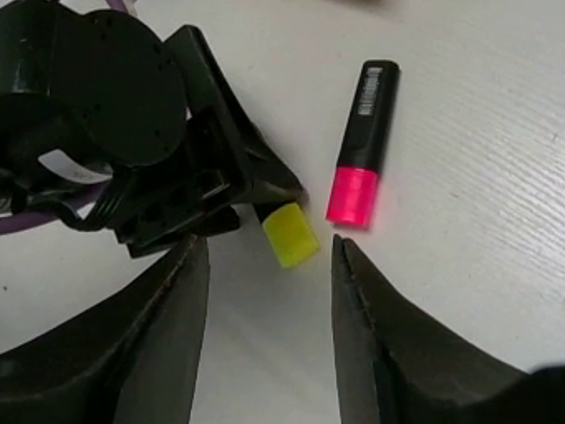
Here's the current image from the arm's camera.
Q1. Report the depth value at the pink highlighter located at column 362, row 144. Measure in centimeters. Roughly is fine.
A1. about 39 centimeters

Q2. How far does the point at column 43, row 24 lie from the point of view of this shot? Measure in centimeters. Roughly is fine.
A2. about 20 centimeters

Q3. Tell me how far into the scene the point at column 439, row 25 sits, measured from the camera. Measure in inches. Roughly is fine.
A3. about 16 inches

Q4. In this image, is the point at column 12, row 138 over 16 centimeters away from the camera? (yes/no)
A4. yes

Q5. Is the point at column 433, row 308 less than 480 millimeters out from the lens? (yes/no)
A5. yes

